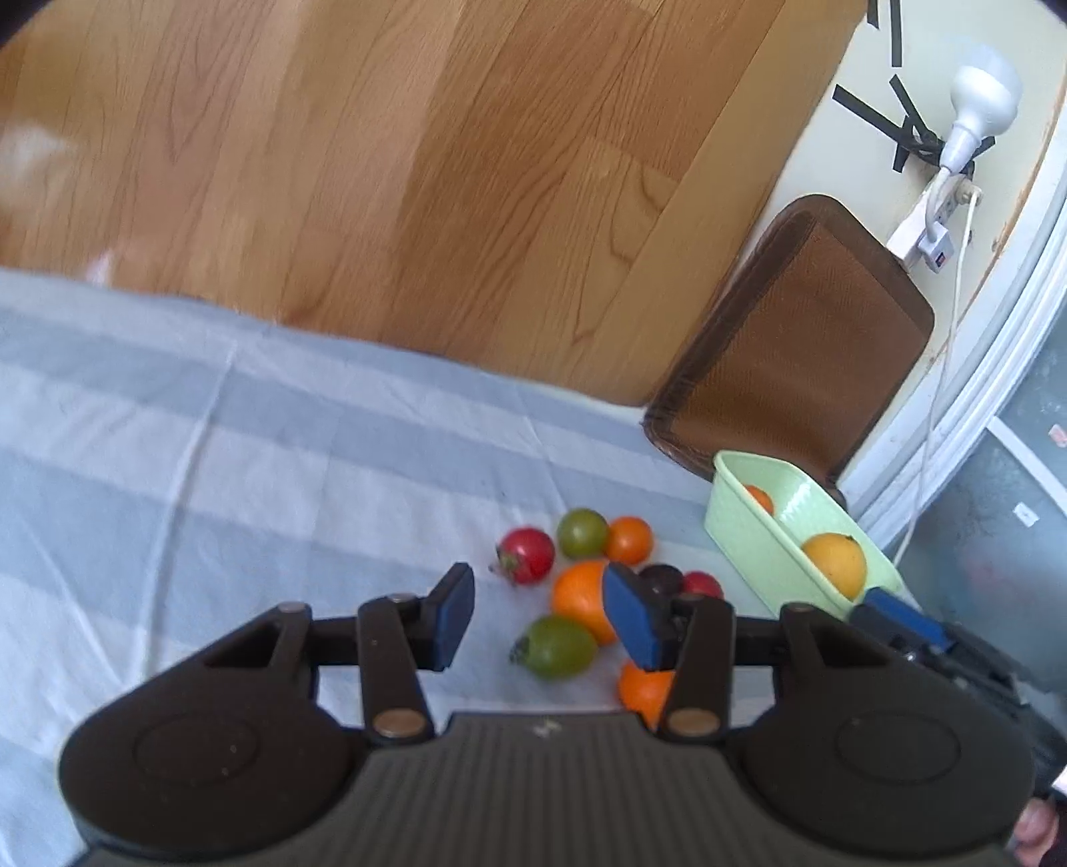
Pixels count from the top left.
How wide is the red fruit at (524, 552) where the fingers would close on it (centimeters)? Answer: 3 cm.
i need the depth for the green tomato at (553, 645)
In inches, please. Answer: 7 in.
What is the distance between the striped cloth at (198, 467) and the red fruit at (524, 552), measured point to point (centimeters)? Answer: 16 cm.
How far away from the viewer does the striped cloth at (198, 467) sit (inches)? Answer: 8 in.
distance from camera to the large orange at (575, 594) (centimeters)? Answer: 22 cm.
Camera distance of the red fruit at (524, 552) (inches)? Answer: 9 in.
